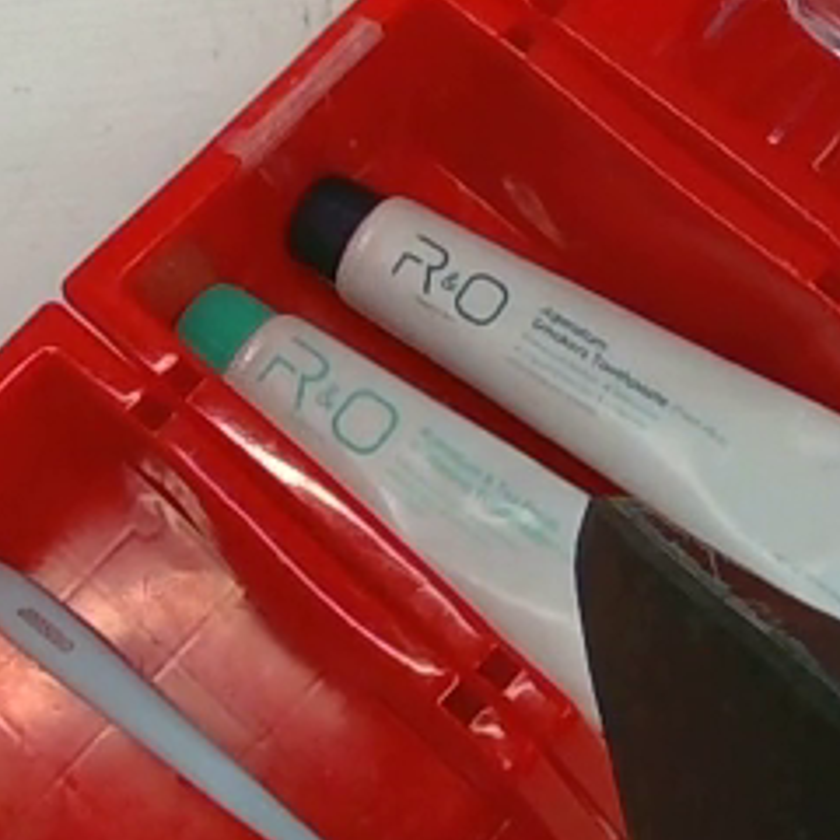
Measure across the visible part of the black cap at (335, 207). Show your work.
Actual size ≈ 2.4 cm
Edges: (304, 260), (353, 179)
Size in pixels = sqrt((353 - 304)^2 + (260 - 179)^2) = 95 px
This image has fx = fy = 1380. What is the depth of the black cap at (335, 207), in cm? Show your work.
Depth = focal length * actual size / size in pixels = 1380 * 2.4 / 95 = 34.9 cm
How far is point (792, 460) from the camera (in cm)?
30.8
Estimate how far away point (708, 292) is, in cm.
32.3
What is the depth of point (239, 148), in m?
0.304
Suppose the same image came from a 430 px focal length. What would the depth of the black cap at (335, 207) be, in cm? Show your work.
Depth = focal length * actual size / size in pixels = 430 * 2.4 / 95 = 10.9 cm
